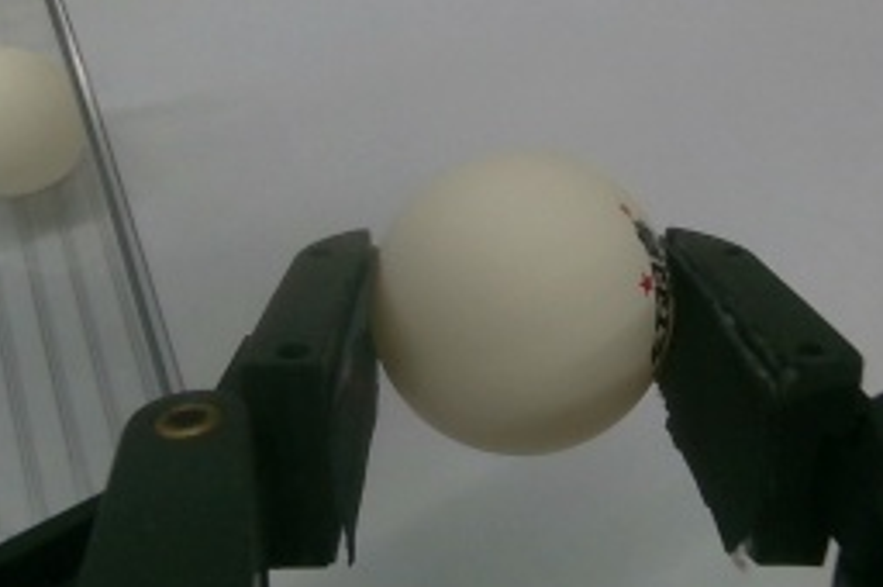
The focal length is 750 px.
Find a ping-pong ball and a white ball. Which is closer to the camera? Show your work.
Ping-pong ball: pixel (522, 298), depth ≈ 7.2 cm
White ball: pixel (1, 126), depth ≈ 18.9 cm
Compare the depths: 7.2 < 18.9
Answer: ping-pong ball
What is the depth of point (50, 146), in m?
0.198
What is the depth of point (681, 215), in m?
0.247
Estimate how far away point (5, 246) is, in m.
0.207
